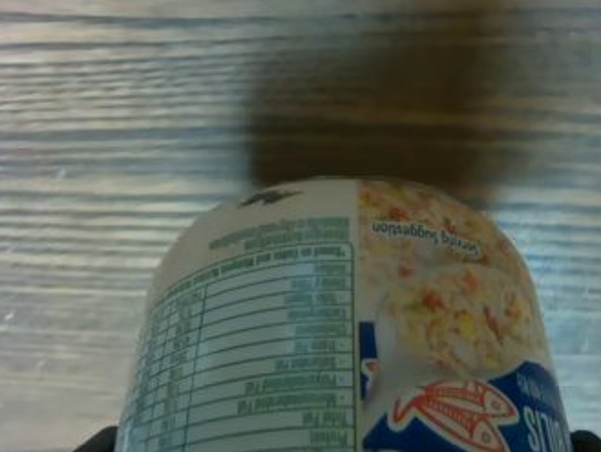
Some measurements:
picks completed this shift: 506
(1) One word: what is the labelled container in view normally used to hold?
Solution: Food
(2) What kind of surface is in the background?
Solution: It's a greyish-brown surface with a streaky wood-grain look.
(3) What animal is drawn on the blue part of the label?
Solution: Red and white fish are drawn on it.
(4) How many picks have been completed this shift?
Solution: 506 picks
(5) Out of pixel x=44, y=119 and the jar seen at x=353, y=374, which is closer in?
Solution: The jar seen at x=353, y=374.
